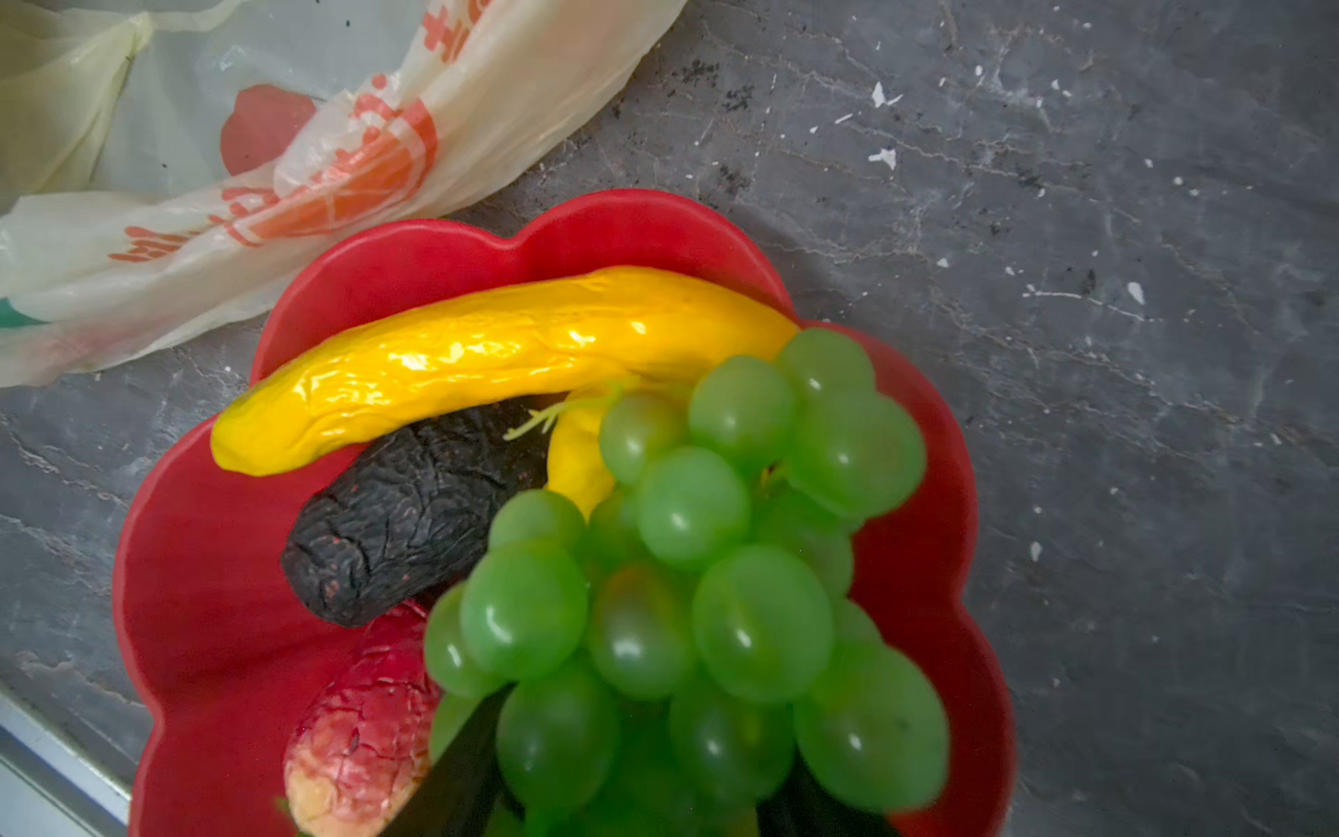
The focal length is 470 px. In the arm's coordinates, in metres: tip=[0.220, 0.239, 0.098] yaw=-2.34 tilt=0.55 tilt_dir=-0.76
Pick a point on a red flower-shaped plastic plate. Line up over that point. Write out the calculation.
Red flower-shaped plastic plate: at (230, 658)
Where the gripper would land: (637, 577)
Gap right in the picture ≈ -0.128 m
Gap up in the picture ≈ -0.016 m
Picture right, in the arm's axes = (cos(yaw), sin(yaw)) = (cos(-2.34), sin(-2.34)) = (-0.696, -0.718)
Picture up, in the arm's axes = (-sin(yaw), cos(yaw)) = (0.718, -0.696)
Move = gap right · picture right + gap up · picture up = -0.128 · (-0.696, -0.718) + (-0.016) · (0.718, -0.696) = (0.078, 0.103) m
Target = tip + move = (0.220, 0.239) + (0.078, 0.103) = (0.298, 0.342) m
Distance to move = √(0.078² + 0.103²) = 0.129 m
Lined up before moving (within 0.02 m)? 0.129 ≥ 0.02, so no
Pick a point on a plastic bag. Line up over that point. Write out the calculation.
Plastic bag: at (127, 271)
Where the gripper would land: (637, 577)
Gap right in the picture ≈ -0.138 m
Gap up in the picture ≈ 0.092 m
Picture right, in the arm's axes = (cos(yaw), sin(yaw)) = (cos(-2.34), sin(-2.34)) = (-0.696, -0.718)
Picture up, in the arm's axes = (-sin(yaw), cos(yaw)) = (0.718, -0.696)
Move = gap right · picture right + gap up · picture up = -0.138 · (-0.696, -0.718) + 0.092 · (0.718, -0.696) = (0.162, 0.035) m
Target = tip + move = (0.220, 0.239) + (0.162, 0.035) = (0.382, 0.274) m
Distance to move = √(0.162² + 0.035²) = 0.166 m
Lined up before moving (within 0.02 m)? 0.166 ≥ 0.02, so no
